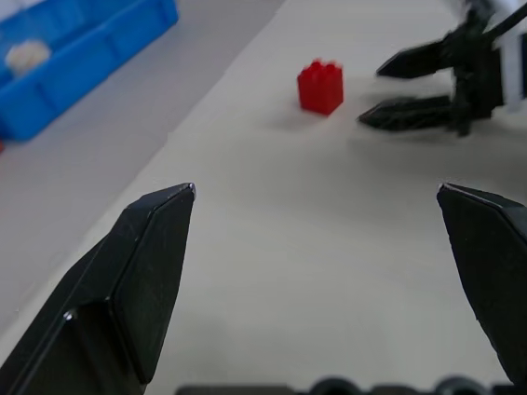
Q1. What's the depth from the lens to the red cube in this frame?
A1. 32.7 centimeters

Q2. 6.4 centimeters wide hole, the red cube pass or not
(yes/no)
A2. Yes

